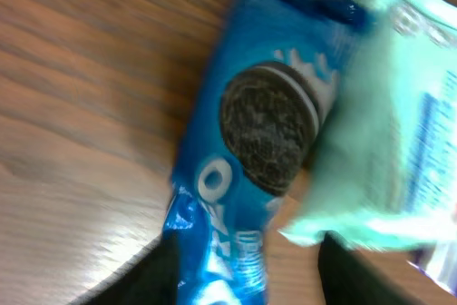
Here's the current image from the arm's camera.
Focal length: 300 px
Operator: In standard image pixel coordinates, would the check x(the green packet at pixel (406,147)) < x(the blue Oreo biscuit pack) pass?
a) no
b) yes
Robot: a) no
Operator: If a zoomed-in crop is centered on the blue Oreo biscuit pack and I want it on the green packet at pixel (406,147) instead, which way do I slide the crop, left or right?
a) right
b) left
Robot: a) right
